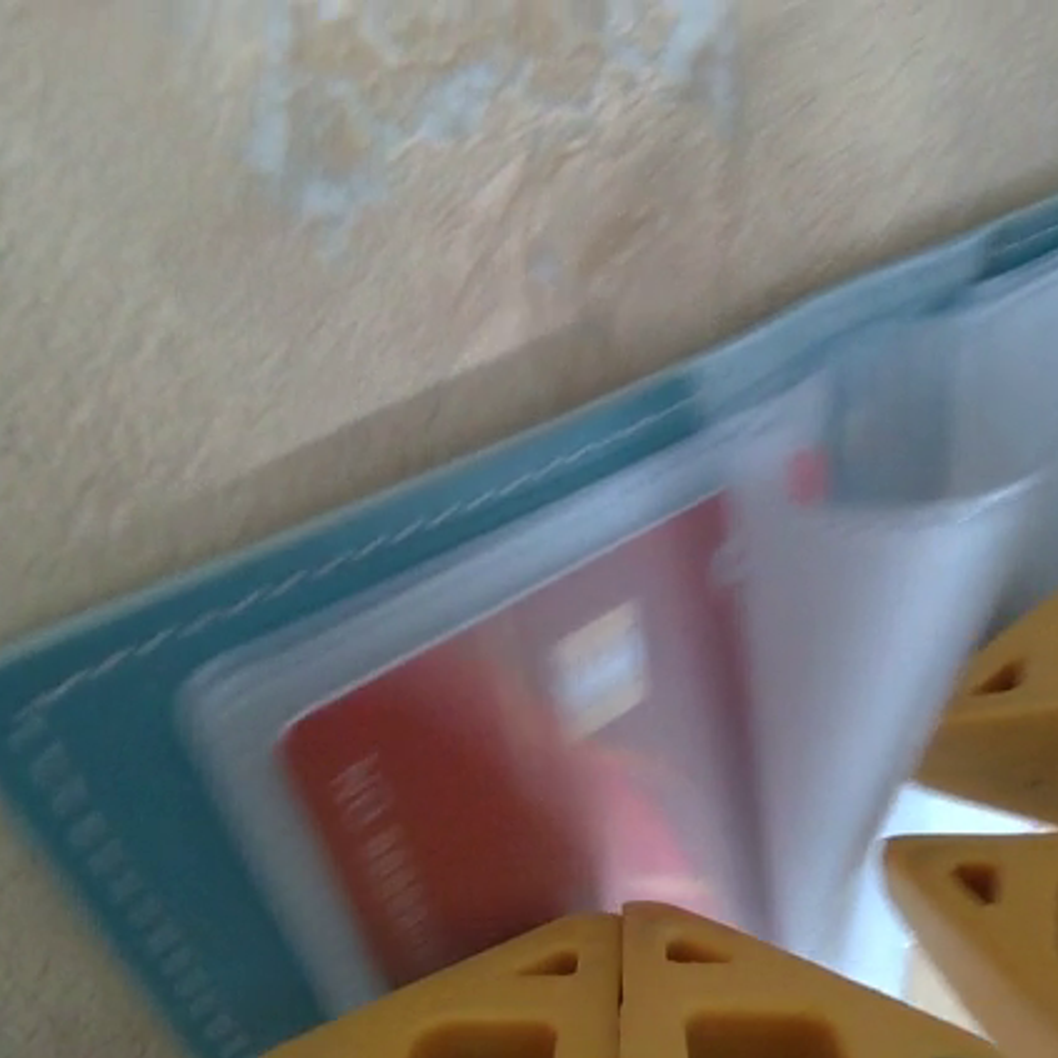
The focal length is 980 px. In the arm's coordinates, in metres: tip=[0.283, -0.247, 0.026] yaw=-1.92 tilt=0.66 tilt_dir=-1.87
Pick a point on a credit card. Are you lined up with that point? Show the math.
Credit card: at (473, 781)
Where the gripper would land if lowered vertically: (577, 911)
Error right in the image ≈ -0.010 m
Error up in the image ≈ 0.020 m
Image right, in the arm's axes = (cos(yaw), sin(yaw)) = (cos(-1.92), sin(-1.92)) = (-0.342, -0.940)
Image up, in the arm's axes = (-sin(yaw), cos(yaw)) = (0.940, -0.342)
Move = error right * image right + error up * image up = -0.010 * (-0.342, -0.940) + 0.020 * (0.940, -0.342) = (0.022, 0.003) m
Goal = tip + move = (0.283, -0.247) + (0.022, 0.003) = (0.305, -0.244) m
Length of the move = sqrt(0.022^2 + 0.003^2) = 0.022 m
Lined up (within 0.02 m)? 0.022 >= 0.02, so no
